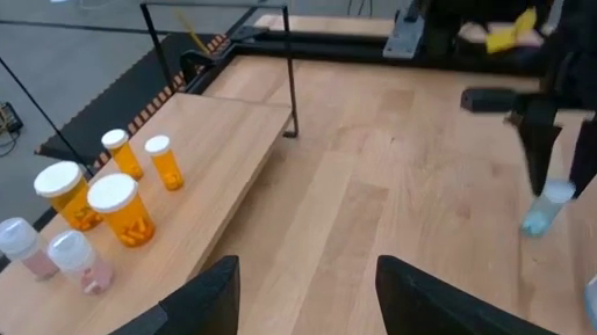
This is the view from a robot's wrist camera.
When passing the tiny pale blue medicine bottle at (560, 189) over to the small bottle at (18, 240), does the object travel leftward in the photo? yes
If this image were a map with north pointing up, which of the small bottle at (18, 240) or the tiny pale blue medicine bottle at (560, 189) would lie further north? the tiny pale blue medicine bottle
From the camera's view, is the claim 'the small bottle at (18, 240) is not right of the tiny pale blue medicine bottle at (560, 189)' mistaken? no
